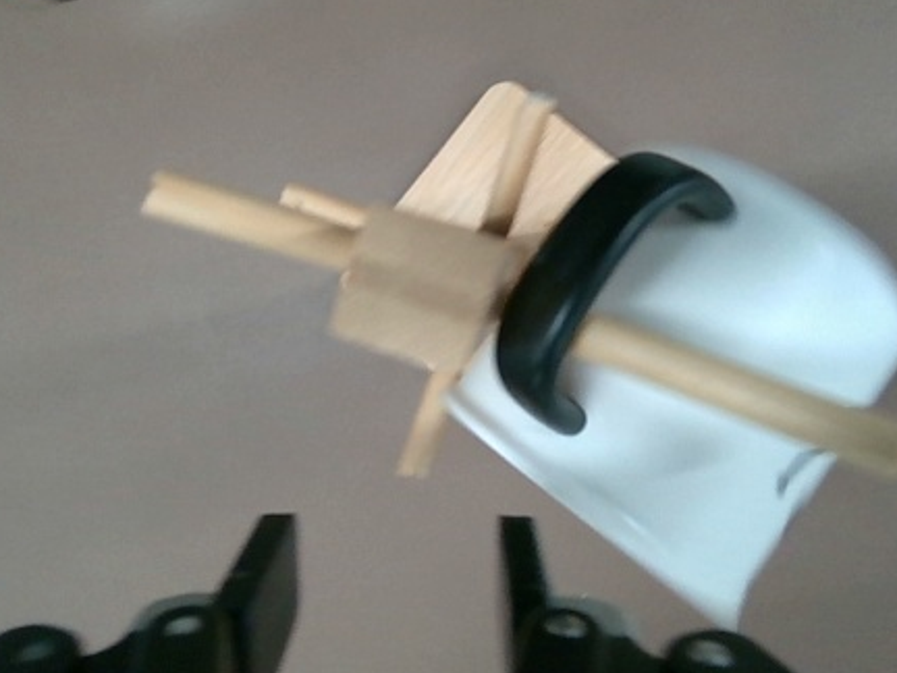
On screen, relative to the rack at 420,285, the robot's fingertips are lower.
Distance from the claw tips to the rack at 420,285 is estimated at 2.6 in.
